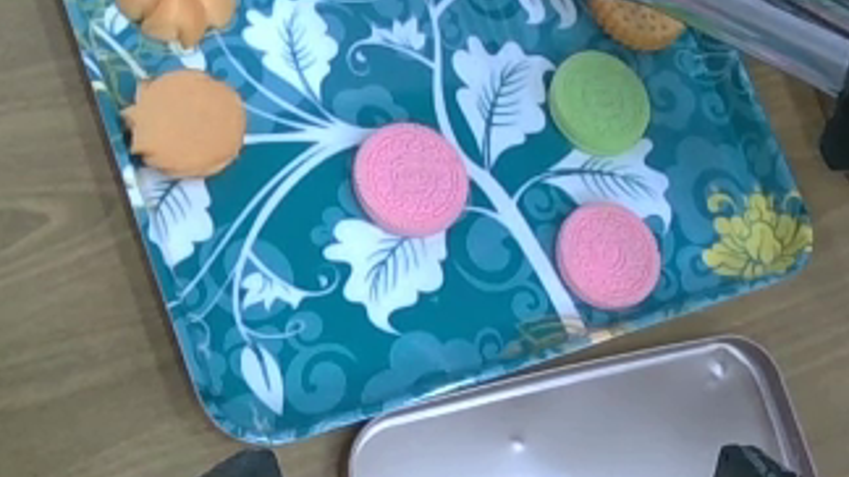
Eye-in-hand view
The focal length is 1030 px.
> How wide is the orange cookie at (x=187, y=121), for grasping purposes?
3.9 cm
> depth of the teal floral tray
36.4 cm
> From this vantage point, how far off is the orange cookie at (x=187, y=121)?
35.2 cm
